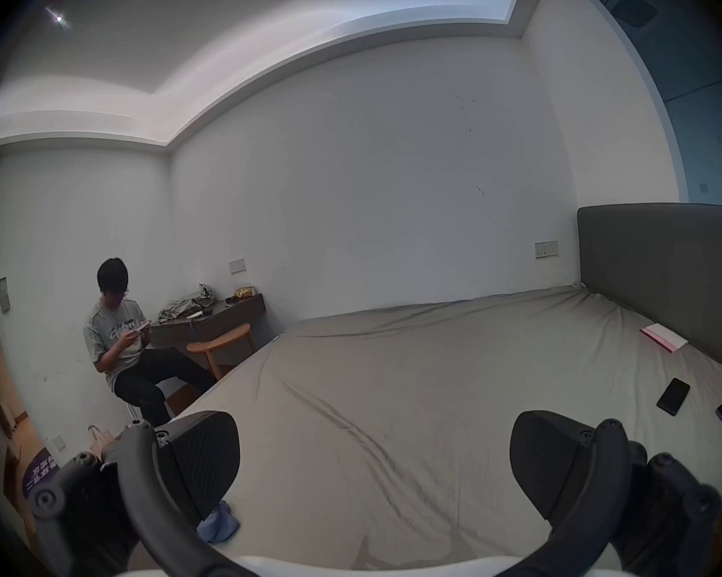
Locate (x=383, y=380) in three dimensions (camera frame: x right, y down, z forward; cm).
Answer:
(7.2, 31.1, 77.5)

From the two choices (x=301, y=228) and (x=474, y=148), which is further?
(x=301, y=228)

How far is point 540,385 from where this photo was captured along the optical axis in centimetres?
52.1

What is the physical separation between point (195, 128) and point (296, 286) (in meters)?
1.807

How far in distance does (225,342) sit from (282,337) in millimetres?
350

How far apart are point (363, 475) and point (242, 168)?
1.966 meters

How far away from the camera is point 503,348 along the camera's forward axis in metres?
0.771

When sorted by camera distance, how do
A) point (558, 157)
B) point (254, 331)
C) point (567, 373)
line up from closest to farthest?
point (567, 373) → point (558, 157) → point (254, 331)

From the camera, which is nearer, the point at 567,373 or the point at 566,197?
the point at 567,373

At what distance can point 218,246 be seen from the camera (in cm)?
176.9

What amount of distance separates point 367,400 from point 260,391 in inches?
17.49

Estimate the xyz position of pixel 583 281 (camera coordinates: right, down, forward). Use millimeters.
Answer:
(1391, -58, 1082)

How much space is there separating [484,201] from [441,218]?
0.924 feet

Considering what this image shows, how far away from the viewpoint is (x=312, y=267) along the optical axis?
159.4 cm

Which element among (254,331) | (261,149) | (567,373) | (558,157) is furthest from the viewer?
(254,331)

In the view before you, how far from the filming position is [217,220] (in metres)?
1.717

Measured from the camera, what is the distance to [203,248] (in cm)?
181.7

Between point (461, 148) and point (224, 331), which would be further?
point (224, 331)

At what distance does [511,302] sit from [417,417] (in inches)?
37.42

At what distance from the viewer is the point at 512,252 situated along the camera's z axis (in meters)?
1.249

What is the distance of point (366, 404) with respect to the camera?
26.11 inches

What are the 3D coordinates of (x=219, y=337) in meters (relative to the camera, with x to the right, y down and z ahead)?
(-0.858, 0.287, 1.281)

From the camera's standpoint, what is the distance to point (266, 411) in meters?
0.701
